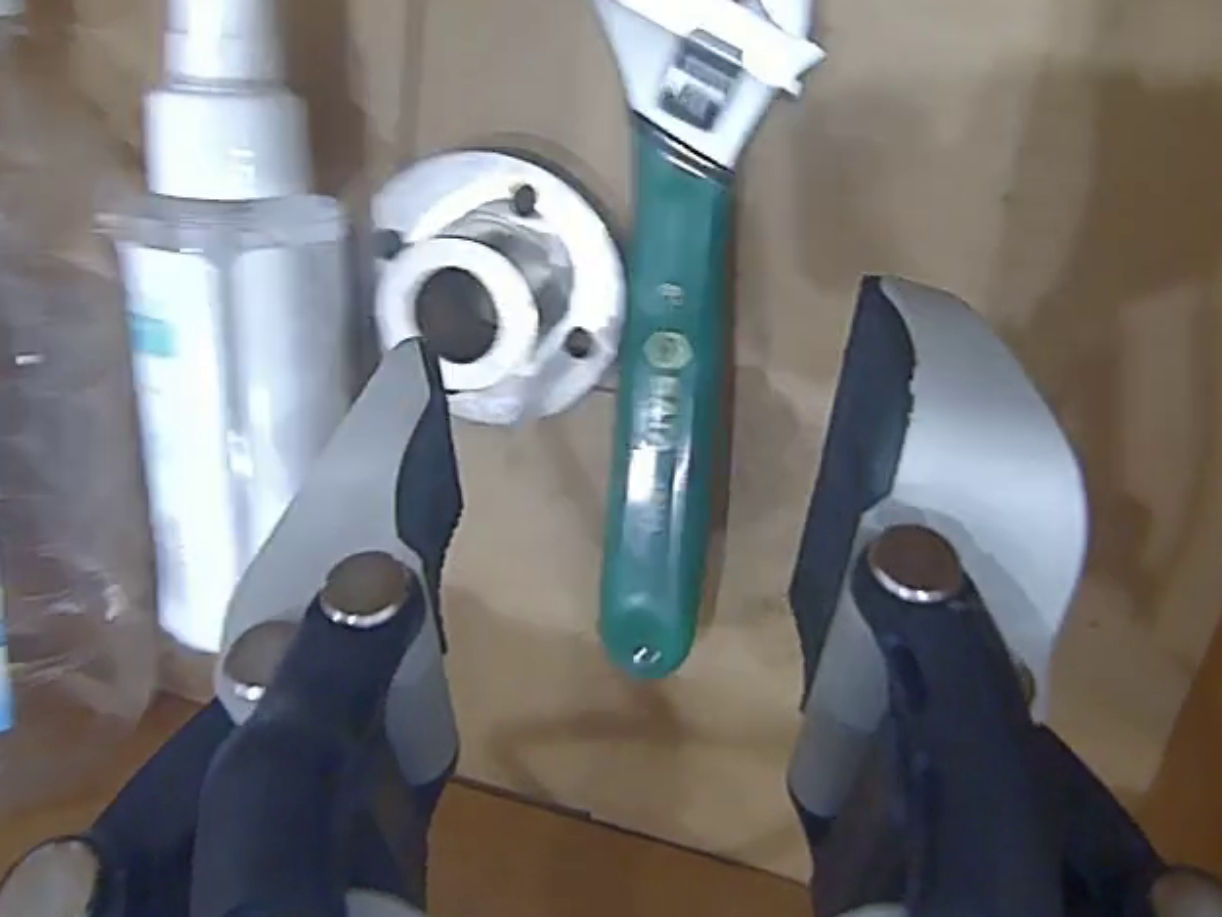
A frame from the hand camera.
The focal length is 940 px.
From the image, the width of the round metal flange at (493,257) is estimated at 4.7 cm.
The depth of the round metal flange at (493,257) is 17.0 cm.
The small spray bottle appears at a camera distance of 16.5 cm.
